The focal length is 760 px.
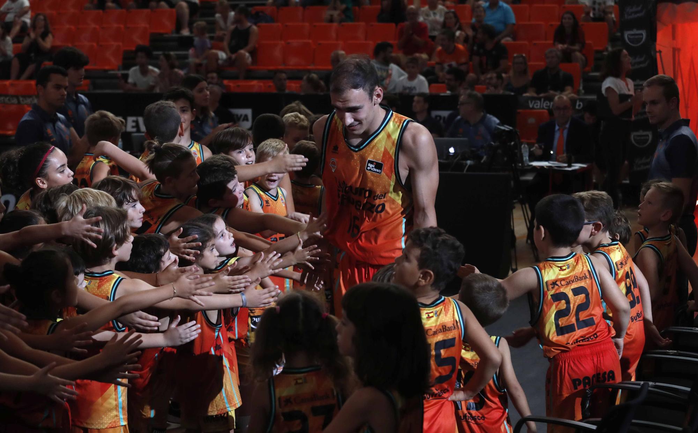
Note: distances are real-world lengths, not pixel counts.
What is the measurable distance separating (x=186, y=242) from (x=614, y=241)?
89.4 inches

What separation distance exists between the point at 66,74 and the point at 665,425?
219 inches

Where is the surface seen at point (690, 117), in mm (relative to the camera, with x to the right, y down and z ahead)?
(3074, -889, 6812)

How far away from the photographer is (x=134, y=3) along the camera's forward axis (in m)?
17.6

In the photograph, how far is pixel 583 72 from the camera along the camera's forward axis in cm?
1299

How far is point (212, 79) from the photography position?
39.4ft

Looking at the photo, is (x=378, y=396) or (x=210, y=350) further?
(x=210, y=350)

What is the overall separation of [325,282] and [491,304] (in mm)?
1556

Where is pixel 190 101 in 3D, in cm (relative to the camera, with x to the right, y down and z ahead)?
(-128, -93, 610)

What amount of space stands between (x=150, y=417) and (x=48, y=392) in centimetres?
126

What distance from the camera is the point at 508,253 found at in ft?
23.8

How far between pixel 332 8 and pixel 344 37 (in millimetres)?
853

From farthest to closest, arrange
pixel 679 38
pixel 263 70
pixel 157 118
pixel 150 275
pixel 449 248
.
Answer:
1. pixel 263 70
2. pixel 679 38
3. pixel 157 118
4. pixel 150 275
5. pixel 449 248

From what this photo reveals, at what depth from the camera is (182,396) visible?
3713mm

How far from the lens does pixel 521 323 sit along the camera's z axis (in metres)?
6.36

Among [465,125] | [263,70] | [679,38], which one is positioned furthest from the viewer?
[263,70]

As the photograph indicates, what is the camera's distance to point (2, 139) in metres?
11.5

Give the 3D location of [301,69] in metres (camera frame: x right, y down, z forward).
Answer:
(-0.90, -2.82, 14.48)

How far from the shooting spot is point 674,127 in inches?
207

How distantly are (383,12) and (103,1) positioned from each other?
724 centimetres

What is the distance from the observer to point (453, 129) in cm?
974

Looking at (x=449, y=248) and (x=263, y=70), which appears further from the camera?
(x=263, y=70)
